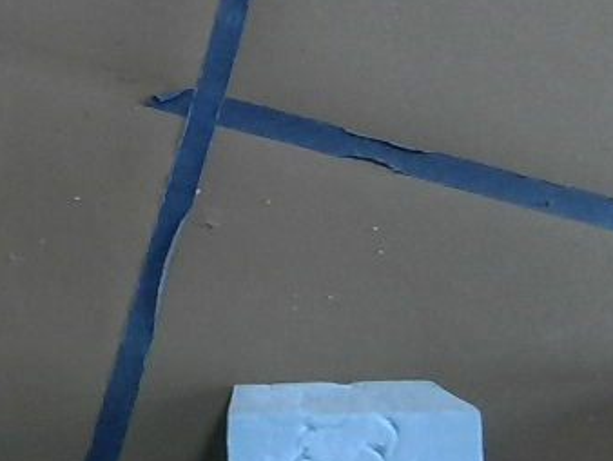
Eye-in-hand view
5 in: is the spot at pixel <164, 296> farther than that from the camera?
Yes
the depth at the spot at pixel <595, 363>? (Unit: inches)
10.7 in
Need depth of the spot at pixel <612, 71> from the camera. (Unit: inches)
11.0 in
